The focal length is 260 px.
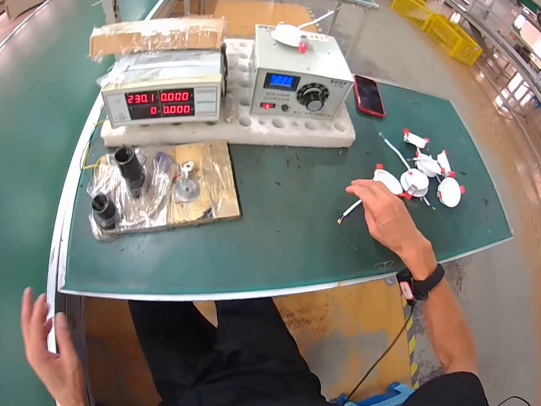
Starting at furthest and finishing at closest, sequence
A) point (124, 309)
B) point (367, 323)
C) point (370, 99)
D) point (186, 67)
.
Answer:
point (367, 323) > point (370, 99) > point (124, 309) > point (186, 67)

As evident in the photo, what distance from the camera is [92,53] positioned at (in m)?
0.389

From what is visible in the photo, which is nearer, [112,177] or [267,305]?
[112,177]

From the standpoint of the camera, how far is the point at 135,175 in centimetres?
38.9

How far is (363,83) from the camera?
68.4cm

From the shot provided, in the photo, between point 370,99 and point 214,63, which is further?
point 370,99

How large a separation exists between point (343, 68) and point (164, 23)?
379mm

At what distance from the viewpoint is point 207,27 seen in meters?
0.412

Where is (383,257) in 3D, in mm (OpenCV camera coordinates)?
(221, 108, 466)

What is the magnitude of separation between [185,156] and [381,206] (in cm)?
36.7

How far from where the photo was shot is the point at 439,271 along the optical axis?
35.4 centimetres

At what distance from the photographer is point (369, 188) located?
41.6 centimetres

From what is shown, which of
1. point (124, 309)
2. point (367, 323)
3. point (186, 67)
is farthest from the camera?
point (367, 323)

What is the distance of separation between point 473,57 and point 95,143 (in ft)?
16.270

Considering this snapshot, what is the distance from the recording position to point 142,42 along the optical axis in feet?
1.289

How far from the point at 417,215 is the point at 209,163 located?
45.2cm

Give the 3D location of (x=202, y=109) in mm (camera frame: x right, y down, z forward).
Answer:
(-121, -163, 423)

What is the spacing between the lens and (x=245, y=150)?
20.53 inches

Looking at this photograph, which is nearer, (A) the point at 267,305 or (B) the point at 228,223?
(B) the point at 228,223

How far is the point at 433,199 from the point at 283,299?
80.6 centimetres

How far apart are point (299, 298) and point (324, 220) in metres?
0.777

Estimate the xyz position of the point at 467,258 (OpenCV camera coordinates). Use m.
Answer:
(1.388, 0.412, 1.407)

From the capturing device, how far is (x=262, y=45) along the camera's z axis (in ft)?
1.432
